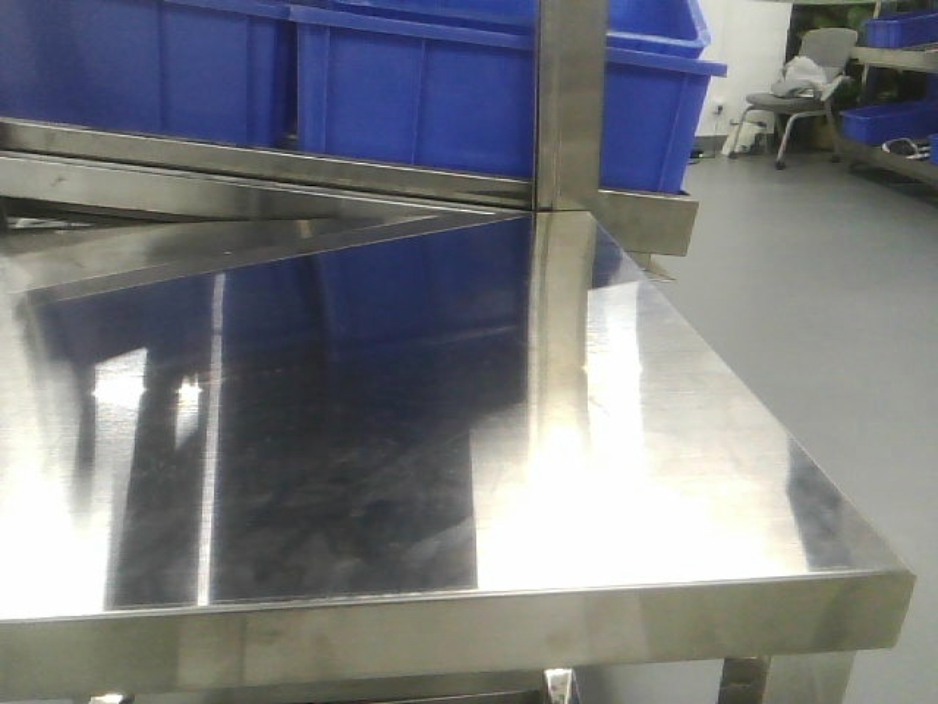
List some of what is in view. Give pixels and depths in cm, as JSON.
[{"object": "tilted blue bin on top", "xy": [676, 28], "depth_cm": 87.2}, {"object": "stainless steel shelf rail", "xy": [87, 191], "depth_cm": 73.6}, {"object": "stainless steel shelf post", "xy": [572, 35], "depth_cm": 70.6}]
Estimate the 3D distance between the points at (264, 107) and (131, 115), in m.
0.158
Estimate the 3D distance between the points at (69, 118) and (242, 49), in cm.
22.9
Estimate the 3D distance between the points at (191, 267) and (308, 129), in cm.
20.5
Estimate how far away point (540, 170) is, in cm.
76.7
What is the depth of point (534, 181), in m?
0.789
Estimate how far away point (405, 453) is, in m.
0.345
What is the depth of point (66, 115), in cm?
87.0
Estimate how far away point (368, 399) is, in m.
0.398
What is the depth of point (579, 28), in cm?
70.6
